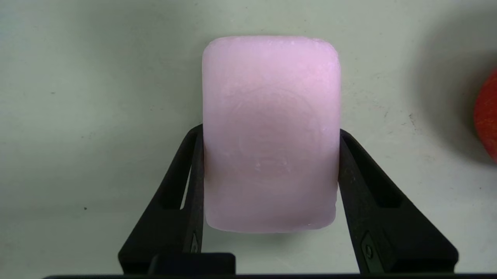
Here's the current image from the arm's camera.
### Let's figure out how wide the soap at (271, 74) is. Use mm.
Approximately 62 mm.

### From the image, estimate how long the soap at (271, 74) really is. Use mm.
Approximately 90 mm.

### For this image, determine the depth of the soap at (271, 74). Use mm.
Approximately 109 mm.

